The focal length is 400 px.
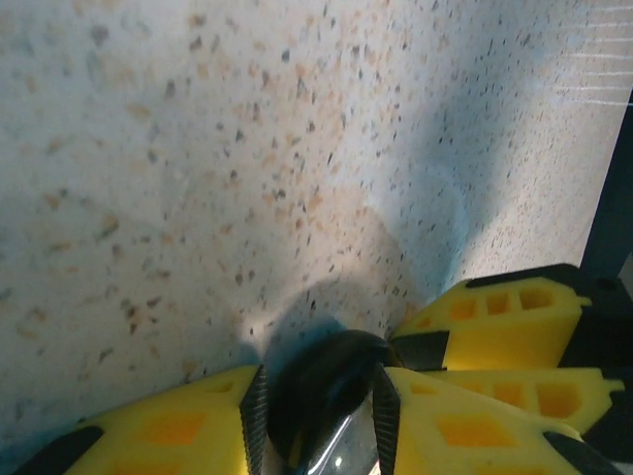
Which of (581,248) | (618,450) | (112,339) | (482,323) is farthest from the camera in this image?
(581,248)

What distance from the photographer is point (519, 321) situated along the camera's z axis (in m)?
0.130

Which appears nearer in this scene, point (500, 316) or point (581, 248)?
point (500, 316)

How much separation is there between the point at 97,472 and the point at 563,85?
0.273 metres

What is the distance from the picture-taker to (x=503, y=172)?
0.192m

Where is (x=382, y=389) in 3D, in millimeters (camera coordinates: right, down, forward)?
(14, 33, 86)

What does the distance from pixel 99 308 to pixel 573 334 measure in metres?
0.135

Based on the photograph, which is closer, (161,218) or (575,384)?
(161,218)

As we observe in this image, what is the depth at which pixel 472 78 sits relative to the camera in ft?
0.457

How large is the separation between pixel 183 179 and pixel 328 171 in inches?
1.49

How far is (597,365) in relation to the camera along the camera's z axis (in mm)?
132

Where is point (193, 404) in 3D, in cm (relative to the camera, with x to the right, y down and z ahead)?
(-2.2, 3.0, 7.2)

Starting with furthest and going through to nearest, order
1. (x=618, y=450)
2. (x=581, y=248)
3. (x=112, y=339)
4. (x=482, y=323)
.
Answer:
(x=581, y=248) → (x=482, y=323) → (x=618, y=450) → (x=112, y=339)

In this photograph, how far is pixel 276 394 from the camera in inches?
3.84

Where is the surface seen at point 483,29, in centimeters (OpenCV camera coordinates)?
(5.7, -7.0, 13.5)

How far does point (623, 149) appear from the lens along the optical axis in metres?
0.533

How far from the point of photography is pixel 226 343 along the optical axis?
8.6cm

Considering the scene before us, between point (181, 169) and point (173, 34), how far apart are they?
0.020 m

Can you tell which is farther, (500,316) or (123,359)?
(500,316)

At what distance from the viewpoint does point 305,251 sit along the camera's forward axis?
9.7 cm

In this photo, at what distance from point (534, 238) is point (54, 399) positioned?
11.78 inches

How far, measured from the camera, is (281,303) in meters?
0.096

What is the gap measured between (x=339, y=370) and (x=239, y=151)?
0.177 ft
